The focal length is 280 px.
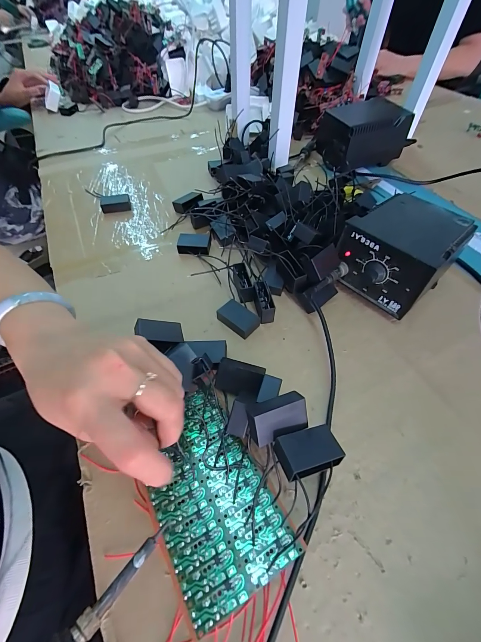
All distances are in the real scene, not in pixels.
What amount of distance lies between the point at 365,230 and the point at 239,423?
252mm

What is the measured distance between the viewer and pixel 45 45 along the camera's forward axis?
1.226 meters

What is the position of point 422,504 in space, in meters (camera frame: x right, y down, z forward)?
(0.158, 0.159, 0.242)

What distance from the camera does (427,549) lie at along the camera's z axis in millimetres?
225

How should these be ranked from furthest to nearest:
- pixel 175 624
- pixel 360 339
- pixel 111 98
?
pixel 111 98 > pixel 360 339 > pixel 175 624

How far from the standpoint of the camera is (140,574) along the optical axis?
213 millimetres

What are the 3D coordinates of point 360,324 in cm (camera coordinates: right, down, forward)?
(15.5, 0.4, 35.8)

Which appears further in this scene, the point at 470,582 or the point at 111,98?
the point at 111,98

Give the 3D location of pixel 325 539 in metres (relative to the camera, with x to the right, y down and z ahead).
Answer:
(0.069, 0.178, 0.227)

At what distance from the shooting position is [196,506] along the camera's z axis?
22.9cm

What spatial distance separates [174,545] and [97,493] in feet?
0.276

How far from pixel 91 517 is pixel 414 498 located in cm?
27.7

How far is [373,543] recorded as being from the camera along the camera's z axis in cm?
22.6

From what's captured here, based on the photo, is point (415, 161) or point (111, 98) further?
point (111, 98)

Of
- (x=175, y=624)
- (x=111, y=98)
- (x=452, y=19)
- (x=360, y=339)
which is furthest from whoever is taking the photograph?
(x=111, y=98)

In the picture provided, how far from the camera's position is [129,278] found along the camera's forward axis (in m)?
0.402

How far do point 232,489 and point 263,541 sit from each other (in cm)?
4.3

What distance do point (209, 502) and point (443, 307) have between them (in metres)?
0.373

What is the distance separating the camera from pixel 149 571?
214 mm

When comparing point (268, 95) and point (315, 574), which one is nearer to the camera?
point (315, 574)

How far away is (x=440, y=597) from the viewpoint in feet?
0.679

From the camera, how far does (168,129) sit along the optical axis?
2.412 ft

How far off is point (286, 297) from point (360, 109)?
0.497m
